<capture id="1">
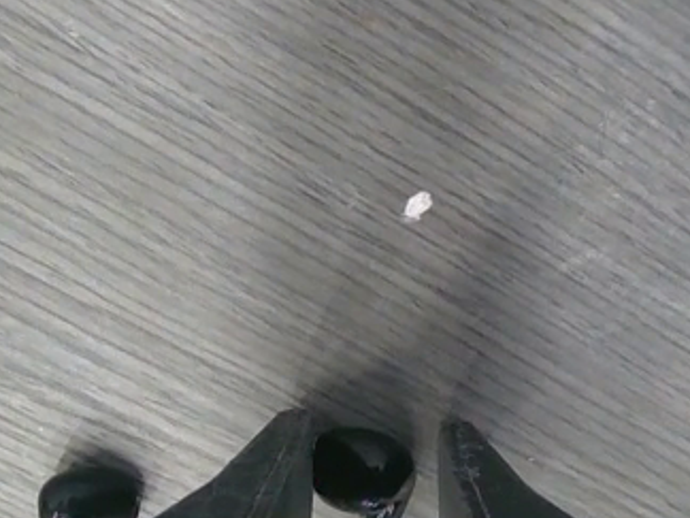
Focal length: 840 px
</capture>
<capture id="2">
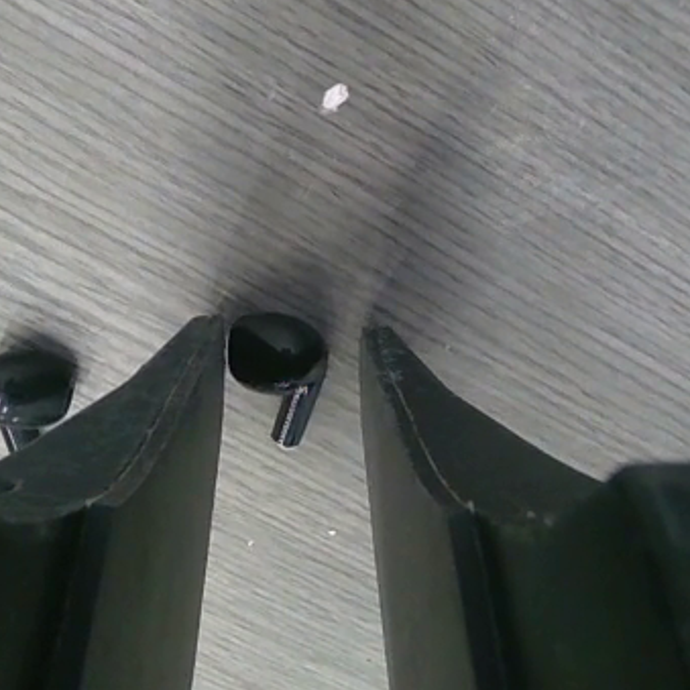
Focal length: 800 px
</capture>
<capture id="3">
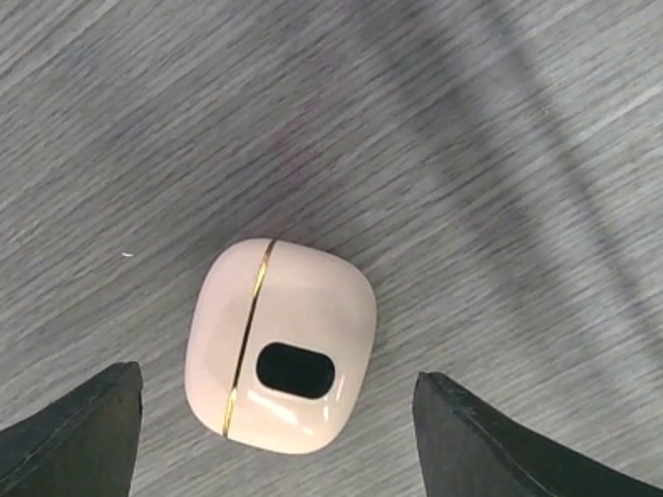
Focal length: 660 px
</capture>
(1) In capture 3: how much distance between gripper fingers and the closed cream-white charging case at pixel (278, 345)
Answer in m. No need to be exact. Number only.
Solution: 0.01
